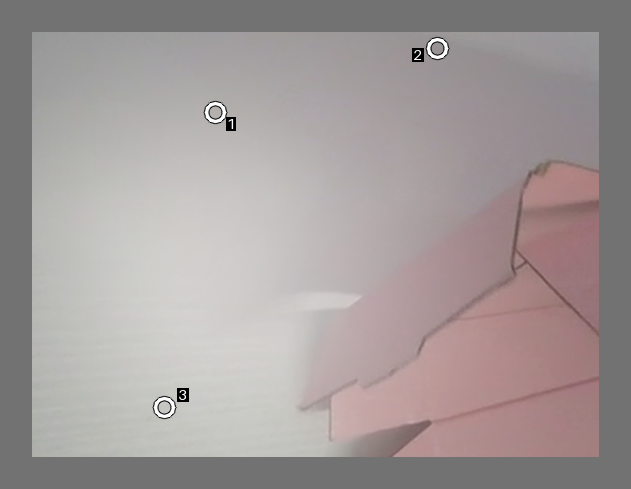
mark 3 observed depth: 20.6 cm.
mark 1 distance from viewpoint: 21.8 cm.
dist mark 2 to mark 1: 11.3 cm.
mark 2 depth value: 27.4 cm.
